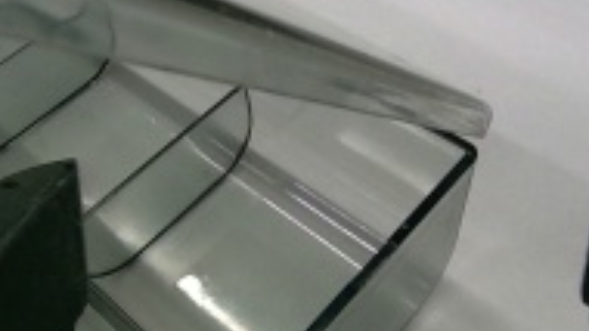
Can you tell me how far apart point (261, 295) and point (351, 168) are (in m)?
0.042

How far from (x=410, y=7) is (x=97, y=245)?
0.119m

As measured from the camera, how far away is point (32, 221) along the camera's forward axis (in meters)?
0.078

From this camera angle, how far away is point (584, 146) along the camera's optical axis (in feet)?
0.567

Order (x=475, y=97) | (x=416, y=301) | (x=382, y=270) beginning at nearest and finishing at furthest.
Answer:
(x=382, y=270) < (x=416, y=301) < (x=475, y=97)

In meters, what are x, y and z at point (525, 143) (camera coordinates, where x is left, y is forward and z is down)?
(-0.060, 0.176, -0.006)

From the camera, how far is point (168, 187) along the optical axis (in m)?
0.176

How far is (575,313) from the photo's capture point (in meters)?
0.147

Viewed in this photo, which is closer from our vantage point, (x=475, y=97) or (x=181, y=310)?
(x=181, y=310)

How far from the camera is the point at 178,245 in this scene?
0.542 ft

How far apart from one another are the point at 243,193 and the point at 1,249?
10.4 centimetres

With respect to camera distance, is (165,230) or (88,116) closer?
(165,230)

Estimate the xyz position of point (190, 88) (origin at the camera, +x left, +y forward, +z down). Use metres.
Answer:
(0.031, 0.198, -0.023)

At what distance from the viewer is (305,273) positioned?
158 mm

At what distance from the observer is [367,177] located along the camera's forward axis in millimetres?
173

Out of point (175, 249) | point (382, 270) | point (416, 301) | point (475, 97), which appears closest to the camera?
point (382, 270)

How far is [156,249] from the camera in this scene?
0.165 m

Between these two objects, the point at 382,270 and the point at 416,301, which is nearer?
the point at 382,270

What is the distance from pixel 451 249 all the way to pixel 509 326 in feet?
0.071

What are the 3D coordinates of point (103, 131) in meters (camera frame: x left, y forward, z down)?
(0.054, 0.190, -0.010)

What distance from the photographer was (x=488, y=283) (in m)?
0.153

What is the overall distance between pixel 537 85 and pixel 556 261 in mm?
56

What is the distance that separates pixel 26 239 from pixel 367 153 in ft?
0.375
